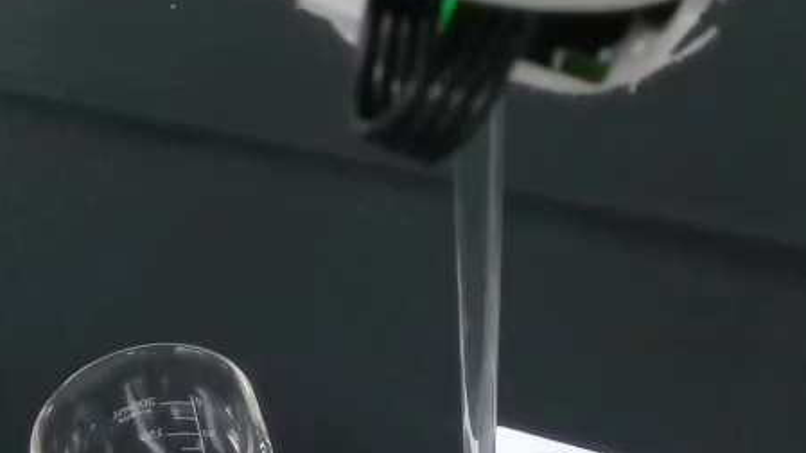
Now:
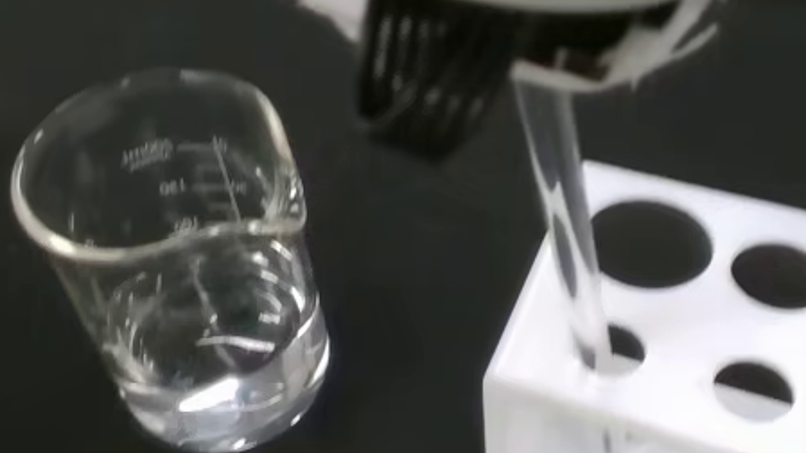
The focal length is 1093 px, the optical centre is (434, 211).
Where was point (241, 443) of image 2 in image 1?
out of view
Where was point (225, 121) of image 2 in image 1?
[203, 381]
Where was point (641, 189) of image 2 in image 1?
[544, 449]
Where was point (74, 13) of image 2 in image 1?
[45, 246]
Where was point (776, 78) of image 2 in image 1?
[654, 319]
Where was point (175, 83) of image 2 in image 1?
[165, 355]
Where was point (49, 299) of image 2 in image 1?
out of view
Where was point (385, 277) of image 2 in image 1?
out of view
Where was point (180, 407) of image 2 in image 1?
out of view
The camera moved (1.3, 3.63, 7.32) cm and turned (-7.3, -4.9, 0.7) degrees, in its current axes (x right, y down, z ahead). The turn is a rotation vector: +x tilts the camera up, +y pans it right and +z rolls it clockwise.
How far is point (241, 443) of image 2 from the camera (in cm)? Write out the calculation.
Match in image 1: out of view, so can't triangulate
Depth ~ 32.7 cm
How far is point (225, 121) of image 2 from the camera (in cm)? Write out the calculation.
Match in image 1: (203, 381)
Lens distortion: small
Corrected for the turn = (203, 381) rotated by (7.3, 4.9, -0.7) degrees = (303, 241)
Shift in y = 241 - 121 = 120 px
Pixels from centre = 241 - 211 = 30 px
Depth = (focal length * move down - pixels from centre * move ahead) / shift = (1093 * 3.63 - 30 * 7.32) / 120 = (3967.59 - 219.6) / 120 = 3747.99 / 120 = 31.2 cm
